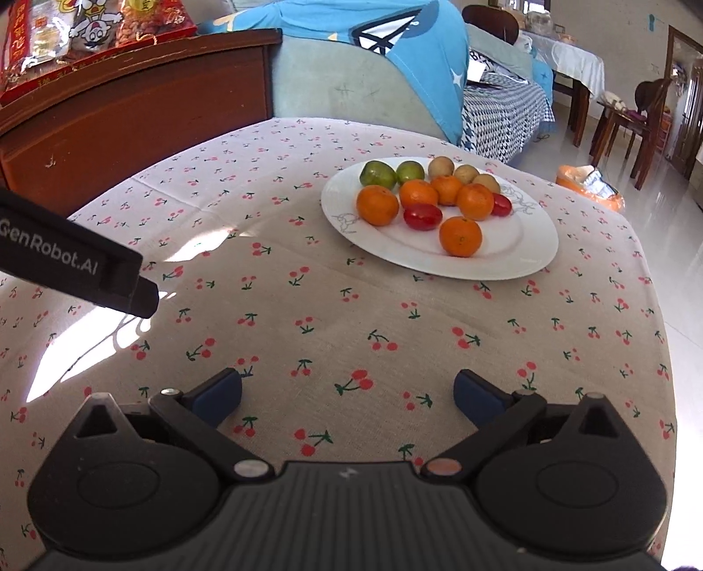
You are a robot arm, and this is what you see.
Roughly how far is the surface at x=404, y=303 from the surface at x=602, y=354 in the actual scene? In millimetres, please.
137
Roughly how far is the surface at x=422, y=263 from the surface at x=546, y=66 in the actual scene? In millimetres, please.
1991
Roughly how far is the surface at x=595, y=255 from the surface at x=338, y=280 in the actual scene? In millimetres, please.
235
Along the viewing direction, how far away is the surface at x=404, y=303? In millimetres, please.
192
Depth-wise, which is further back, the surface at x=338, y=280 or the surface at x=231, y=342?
surface at x=338, y=280
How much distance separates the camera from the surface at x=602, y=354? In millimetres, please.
159
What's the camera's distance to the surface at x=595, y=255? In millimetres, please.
234
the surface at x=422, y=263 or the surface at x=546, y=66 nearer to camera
surface at x=422, y=263
